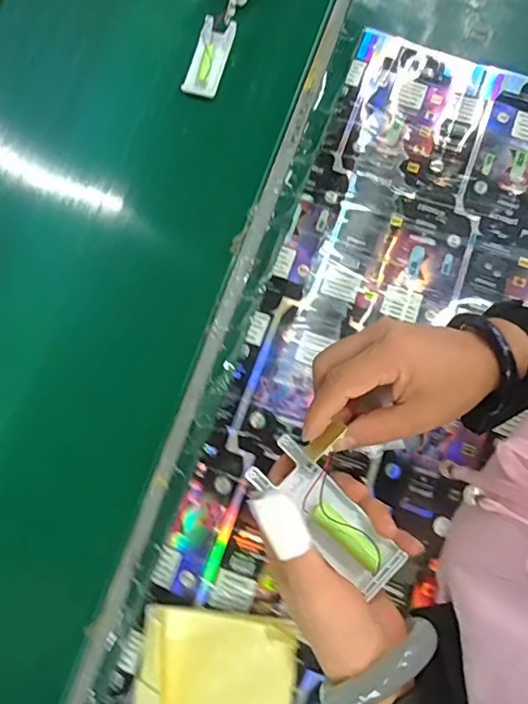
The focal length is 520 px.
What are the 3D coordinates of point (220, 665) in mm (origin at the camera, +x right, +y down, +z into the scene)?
(-41, 293, 481)

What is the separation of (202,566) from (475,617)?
0.306 meters

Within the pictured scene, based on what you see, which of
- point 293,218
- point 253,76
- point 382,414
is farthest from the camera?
point 253,76

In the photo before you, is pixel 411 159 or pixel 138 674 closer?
pixel 138 674

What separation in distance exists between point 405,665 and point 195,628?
27.2 cm

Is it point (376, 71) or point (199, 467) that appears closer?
point (199, 467)

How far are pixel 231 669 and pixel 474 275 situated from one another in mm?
469

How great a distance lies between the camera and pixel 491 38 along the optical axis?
633mm

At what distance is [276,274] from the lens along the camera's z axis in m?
0.567

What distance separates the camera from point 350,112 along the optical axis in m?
0.609

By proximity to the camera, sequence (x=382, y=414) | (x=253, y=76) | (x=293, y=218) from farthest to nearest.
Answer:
(x=253, y=76), (x=293, y=218), (x=382, y=414)

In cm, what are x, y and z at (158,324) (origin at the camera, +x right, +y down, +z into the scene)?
(-21.7, -5.6, 105.8)

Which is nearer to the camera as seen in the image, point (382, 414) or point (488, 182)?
point (382, 414)

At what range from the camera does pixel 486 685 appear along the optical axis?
239mm

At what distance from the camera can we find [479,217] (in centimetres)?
58.0

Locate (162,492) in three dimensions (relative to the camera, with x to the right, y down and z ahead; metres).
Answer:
(-0.104, 0.143, 0.526)

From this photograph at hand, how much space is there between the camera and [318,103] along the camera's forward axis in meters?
0.608

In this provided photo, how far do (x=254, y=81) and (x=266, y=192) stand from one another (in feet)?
0.528

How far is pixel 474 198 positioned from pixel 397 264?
121mm

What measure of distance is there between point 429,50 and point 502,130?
13.9 centimetres

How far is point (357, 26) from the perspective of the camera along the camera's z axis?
63.4cm

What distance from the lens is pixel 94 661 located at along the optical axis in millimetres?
493

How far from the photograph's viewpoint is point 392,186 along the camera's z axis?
589 millimetres
